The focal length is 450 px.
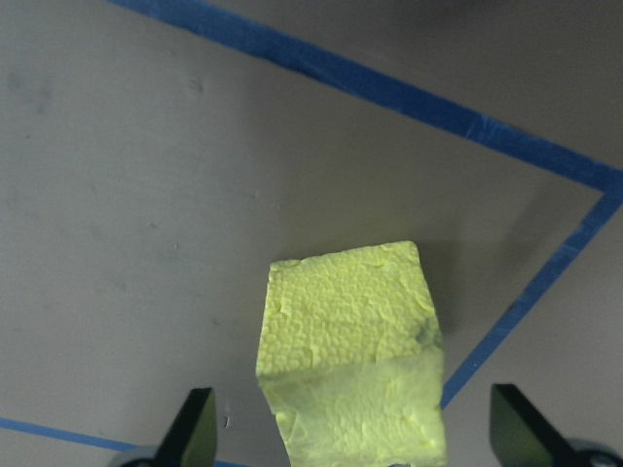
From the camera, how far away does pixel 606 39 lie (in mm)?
139

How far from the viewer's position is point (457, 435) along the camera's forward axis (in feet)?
0.836

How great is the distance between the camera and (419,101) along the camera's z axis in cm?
14.9

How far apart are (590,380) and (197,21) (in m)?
0.244

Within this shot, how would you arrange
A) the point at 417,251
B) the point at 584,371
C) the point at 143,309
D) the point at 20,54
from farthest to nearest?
the point at 584,371
the point at 143,309
the point at 417,251
the point at 20,54

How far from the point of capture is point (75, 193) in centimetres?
16.6

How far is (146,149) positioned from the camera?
0.157 m

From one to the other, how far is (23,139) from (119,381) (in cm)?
12.9

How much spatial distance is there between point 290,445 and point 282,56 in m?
0.129

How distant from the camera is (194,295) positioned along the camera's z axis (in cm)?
19.4

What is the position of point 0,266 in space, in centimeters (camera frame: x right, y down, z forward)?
(-13.1, 1.5, 18.5)

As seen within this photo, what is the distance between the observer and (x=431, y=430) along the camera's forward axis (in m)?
0.151

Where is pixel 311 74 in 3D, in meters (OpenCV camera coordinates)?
(-0.002, -0.050, 0.144)

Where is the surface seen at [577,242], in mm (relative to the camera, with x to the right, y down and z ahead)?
(105, 5, 181)

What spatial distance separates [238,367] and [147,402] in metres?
0.057

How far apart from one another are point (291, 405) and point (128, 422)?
0.481ft

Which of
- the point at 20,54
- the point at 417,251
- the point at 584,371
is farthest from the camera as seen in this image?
the point at 584,371

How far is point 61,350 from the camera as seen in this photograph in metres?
0.213

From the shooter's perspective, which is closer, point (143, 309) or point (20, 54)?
point (20, 54)

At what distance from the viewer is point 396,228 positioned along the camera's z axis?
0.176 metres

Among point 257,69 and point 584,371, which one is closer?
point 257,69

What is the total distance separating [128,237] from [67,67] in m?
0.065

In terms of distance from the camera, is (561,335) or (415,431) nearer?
(415,431)
